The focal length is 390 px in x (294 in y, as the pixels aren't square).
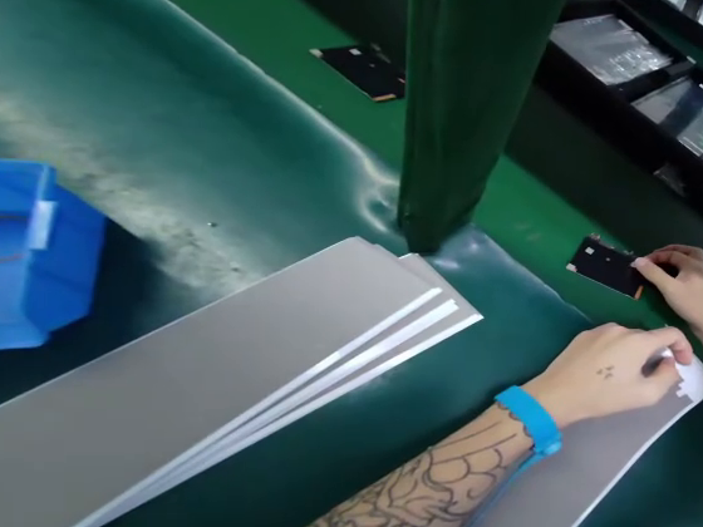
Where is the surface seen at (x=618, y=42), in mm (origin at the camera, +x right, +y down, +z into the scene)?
(369, -475, 533)

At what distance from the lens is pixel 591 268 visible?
0.360 meters

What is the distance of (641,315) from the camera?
0.325 m

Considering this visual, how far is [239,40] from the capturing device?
0.578 meters

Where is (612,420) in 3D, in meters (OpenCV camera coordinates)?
(0.196, 0.183, 0.282)

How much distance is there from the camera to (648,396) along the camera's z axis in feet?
0.747

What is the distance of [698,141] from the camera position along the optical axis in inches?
17.39

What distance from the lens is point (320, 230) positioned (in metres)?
0.397

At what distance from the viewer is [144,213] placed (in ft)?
1.371

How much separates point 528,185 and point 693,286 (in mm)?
223

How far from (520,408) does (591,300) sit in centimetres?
15.9

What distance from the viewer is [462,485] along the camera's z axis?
0.238 m

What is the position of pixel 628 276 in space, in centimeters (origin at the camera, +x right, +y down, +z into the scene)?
(26.5, 1.6, 35.5)

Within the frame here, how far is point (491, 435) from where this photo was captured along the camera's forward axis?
25.2 cm

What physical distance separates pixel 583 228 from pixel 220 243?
1.024 feet
